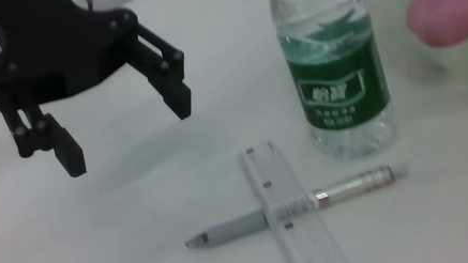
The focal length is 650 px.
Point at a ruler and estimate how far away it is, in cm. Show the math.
Position in the image: (314, 258)
Opposite edges: (268, 225), (316, 201)
Span in the image = √((316 - 268)² + (225 - 201)²) = 54 px
Physical span ≈ 3.4 cm
Distance = focal length × physical span / span in the image = 650 × 3.4 / 54 = 40.9 cm
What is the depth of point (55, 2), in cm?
39.4
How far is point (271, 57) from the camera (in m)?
0.612
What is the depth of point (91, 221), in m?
0.485
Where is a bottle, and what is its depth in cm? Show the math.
Position in the image: (319, 10)
Opposite edges: (279, 37), (366, 9)
Span in the image = √((366 - 279)² + (37 - 9)²) = 91 px
Physical span ≈ 5.6 cm
Distance = focal length × physical span / span in the image = 650 × 5.6 / 91 = 40.0 cm
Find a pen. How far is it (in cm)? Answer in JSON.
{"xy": [253, 222], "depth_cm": 41.4}
